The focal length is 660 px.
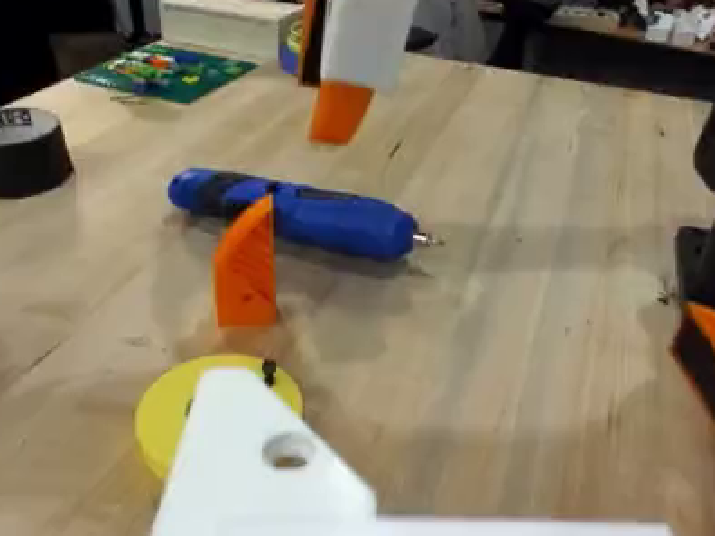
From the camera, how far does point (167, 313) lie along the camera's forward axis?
45.0cm

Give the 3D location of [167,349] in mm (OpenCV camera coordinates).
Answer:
(-121, 52, 420)

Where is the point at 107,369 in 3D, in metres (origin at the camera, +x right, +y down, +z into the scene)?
(-0.152, 0.062, 0.402)

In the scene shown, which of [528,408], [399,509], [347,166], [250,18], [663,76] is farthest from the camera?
[663,76]

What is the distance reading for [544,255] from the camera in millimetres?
534

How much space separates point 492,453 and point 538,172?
1.244 ft

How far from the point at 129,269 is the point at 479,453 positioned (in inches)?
11.37

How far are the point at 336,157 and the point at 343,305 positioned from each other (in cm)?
24.7

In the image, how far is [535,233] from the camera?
0.561m

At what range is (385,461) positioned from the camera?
1.157ft

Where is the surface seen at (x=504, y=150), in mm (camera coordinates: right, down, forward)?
(157, -125, 702)

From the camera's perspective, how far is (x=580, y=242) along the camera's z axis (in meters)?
0.553

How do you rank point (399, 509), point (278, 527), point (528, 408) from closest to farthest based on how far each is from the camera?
1. point (278, 527)
2. point (399, 509)
3. point (528, 408)

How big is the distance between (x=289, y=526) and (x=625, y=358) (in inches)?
14.96

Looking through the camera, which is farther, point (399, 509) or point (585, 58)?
point (585, 58)

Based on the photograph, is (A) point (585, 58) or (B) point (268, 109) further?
(A) point (585, 58)

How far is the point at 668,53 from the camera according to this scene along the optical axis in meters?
1.744

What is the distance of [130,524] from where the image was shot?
315 millimetres

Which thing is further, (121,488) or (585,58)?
(585,58)

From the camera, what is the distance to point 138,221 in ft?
1.809

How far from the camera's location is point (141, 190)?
593mm

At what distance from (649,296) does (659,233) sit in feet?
0.341

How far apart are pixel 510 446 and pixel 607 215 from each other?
308mm
